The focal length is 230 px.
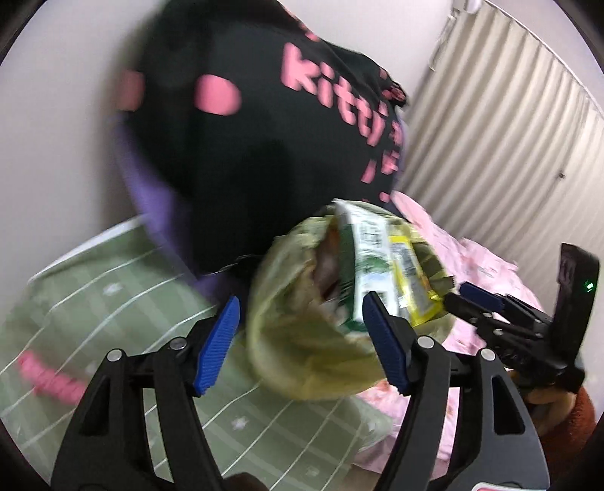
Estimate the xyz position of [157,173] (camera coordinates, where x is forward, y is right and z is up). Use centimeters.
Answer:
(17.3, -12.6, 6.2)

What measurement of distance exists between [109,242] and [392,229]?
0.349 m

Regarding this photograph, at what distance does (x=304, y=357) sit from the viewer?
228 millimetres

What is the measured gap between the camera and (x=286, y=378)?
202 mm

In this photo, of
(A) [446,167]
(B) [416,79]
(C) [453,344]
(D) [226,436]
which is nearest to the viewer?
(D) [226,436]

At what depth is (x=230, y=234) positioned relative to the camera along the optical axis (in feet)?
0.739

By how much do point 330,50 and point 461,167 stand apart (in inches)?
69.23

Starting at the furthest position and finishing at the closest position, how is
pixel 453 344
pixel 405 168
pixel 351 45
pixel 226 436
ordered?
pixel 405 168, pixel 453 344, pixel 351 45, pixel 226 436

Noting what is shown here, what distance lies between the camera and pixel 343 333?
0.183 meters

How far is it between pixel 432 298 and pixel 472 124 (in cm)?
182.1

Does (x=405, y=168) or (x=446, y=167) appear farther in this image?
(x=405, y=168)

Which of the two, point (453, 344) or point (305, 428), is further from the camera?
point (453, 344)

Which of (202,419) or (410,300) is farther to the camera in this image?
(410,300)

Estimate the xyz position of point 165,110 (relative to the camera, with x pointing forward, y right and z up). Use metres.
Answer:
(0.137, -0.104, 0.102)

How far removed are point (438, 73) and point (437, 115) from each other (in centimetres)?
37.2

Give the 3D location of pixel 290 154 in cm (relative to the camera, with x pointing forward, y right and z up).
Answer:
(22.4, -0.9, 8.9)

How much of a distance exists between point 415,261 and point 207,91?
0.979ft

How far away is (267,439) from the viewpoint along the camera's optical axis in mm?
179

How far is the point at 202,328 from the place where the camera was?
85mm

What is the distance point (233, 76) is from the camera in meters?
0.159

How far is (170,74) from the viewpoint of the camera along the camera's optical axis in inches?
4.86

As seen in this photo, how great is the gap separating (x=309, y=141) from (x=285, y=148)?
0.134 ft

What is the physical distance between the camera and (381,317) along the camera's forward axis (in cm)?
9.3
